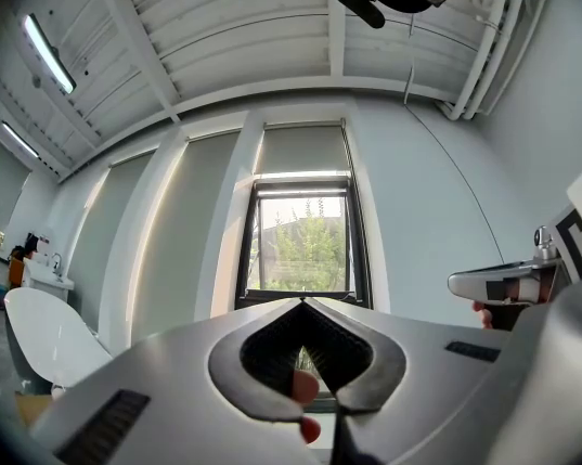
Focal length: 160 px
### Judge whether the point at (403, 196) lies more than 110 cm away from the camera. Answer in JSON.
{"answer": false}

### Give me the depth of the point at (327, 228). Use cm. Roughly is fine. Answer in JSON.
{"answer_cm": 122}

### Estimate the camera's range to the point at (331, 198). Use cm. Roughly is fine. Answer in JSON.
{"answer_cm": 123}

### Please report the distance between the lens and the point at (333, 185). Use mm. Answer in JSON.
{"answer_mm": 1111}

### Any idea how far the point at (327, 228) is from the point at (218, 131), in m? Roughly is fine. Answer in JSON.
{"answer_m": 1.40}

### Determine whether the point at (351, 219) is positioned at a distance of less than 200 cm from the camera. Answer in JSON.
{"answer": true}

